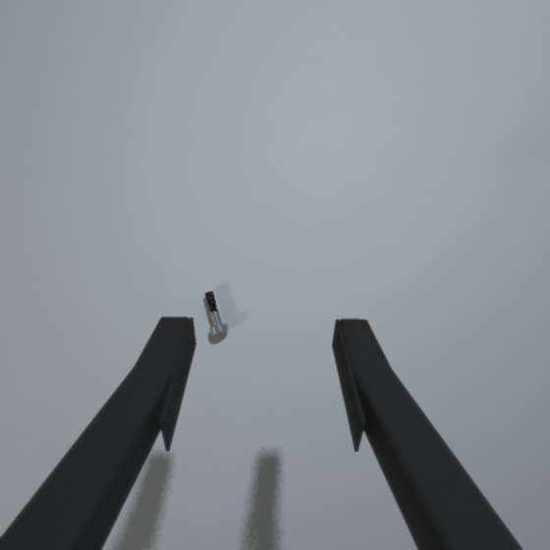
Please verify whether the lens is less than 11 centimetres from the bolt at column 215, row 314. no
